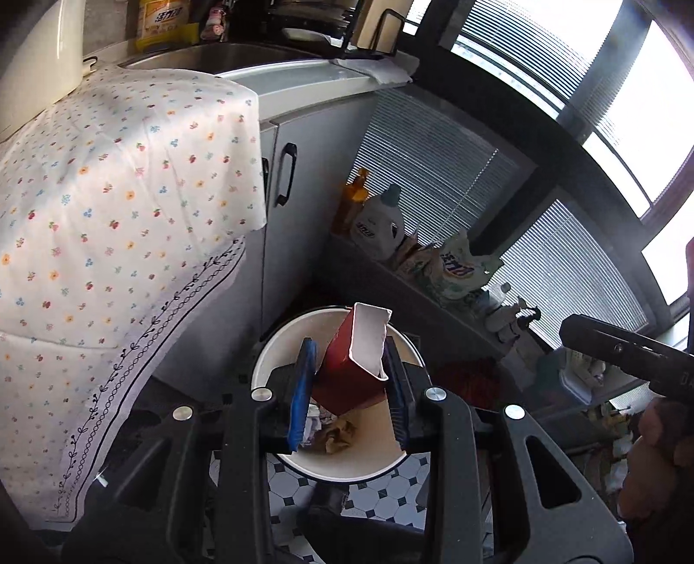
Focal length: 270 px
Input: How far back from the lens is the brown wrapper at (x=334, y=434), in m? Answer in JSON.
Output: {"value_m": 0.442}
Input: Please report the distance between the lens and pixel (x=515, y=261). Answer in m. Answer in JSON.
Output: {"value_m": 0.732}
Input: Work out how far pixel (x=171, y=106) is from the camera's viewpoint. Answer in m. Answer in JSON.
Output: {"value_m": 0.159}
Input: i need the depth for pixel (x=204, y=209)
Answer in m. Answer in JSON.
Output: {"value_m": 0.243}
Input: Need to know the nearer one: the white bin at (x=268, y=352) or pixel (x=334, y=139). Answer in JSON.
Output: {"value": "white bin at (x=268, y=352)"}
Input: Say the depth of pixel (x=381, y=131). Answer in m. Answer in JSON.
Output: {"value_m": 0.688}
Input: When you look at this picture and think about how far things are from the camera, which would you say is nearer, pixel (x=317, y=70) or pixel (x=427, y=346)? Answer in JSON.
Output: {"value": "pixel (x=317, y=70)"}
